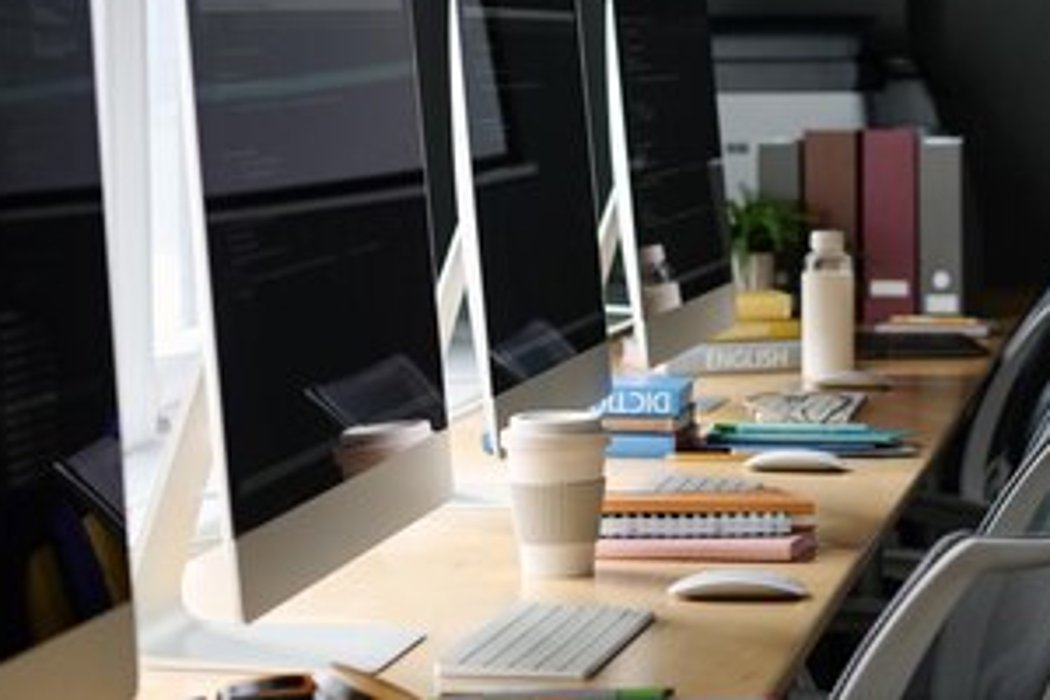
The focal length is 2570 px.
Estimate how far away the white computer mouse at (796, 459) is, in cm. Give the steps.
Edges: (746, 460), (846, 463)
Physical span ≈ 11.9 cm
Apparent span = √((846 - 746)² + (463 - 460)²) = 100 px
Depth = focal length · physical span / apparent span = 2570 · 11.9 / 100 = 305.8 cm
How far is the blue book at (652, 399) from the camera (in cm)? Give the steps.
Edges: (600, 402), (694, 404)
Physical span ≈ 11.8 cm
Apparent span = √((694 - 600)² + (404 - 402)²) = 94 px
Depth = focal length · physical span / apparent span = 2570 · 11.8 / 94 = 322.6 cm
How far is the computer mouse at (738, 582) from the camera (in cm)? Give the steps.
Edges: (667, 589), (809, 589)
Physical span ≈ 12.5 cm
Apparent span = 809 - 667 = 142 px
Depth = focal length · physical span / apparent span = 2570 · 12.5 / 142 = 226.2 cm
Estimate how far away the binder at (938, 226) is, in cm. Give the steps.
Edges: (939, 135), (942, 317)
Physical span ≈ 32.9 cm
Apparent span = √((942 - 939)² + (317 - 135)²) = 182 px
Depth = focal length · physical span / apparent span = 2570 · 32.9 / 182 = 464.6 cm
